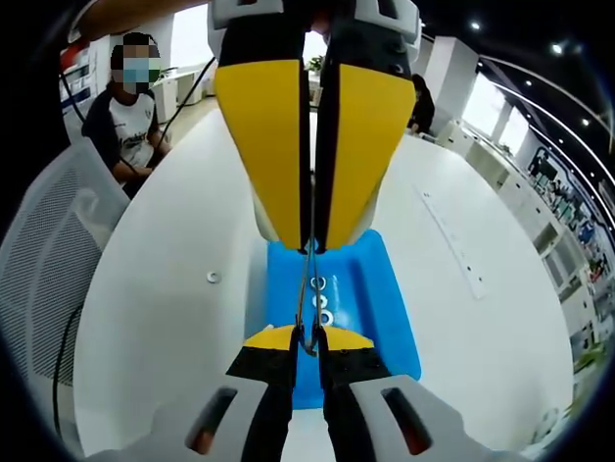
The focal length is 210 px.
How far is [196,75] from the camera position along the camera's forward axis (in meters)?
2.60

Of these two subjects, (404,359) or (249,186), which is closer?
(404,359)

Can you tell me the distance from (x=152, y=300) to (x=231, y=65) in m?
0.23

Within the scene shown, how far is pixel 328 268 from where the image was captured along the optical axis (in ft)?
0.79

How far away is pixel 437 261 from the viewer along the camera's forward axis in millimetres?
280

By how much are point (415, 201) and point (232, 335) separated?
39.8 cm

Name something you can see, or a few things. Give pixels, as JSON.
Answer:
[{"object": "tweezers", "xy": [309, 264]}]

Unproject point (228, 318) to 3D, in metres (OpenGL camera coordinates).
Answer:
(-0.078, -0.086, -0.182)

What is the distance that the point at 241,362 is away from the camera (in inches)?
2.61

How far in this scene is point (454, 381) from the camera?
15.1cm

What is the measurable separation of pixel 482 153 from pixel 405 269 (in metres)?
3.00

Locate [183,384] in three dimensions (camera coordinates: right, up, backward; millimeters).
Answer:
(-114, -139, -125)

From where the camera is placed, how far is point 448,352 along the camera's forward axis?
7.03 inches

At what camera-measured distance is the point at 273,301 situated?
20.1 cm

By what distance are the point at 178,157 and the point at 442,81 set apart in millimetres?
4218

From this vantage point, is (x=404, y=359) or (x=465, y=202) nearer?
(x=404, y=359)

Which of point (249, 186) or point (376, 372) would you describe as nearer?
point (376, 372)

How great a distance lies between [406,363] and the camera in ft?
0.44
